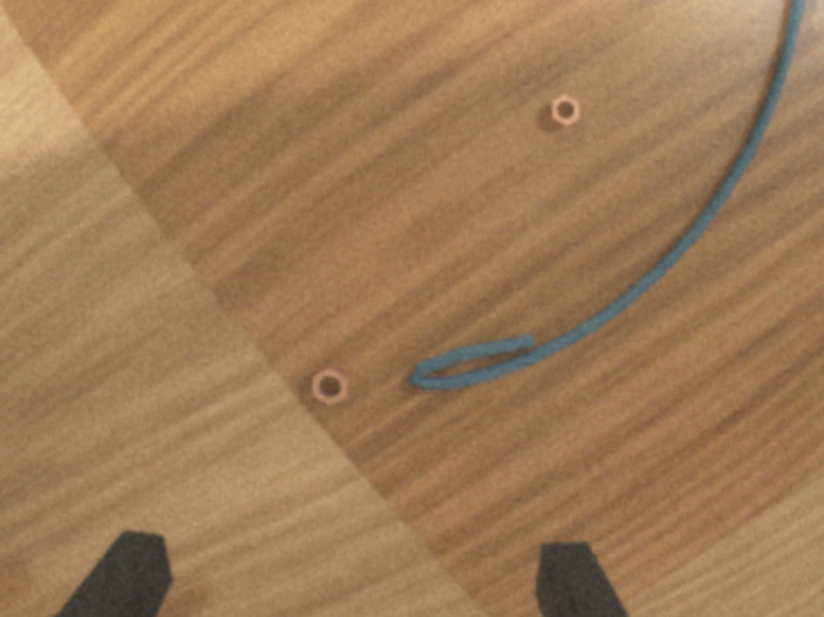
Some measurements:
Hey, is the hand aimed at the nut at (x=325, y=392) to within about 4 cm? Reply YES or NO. YES
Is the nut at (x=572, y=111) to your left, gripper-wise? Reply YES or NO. NO
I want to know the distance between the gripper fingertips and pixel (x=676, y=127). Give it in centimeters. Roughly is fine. 19 cm away.
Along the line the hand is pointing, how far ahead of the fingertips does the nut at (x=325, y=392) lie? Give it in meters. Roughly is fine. 0.12 m or so.
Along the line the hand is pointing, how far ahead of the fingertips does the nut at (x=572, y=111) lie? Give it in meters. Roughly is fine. Looks like 0.12 m.
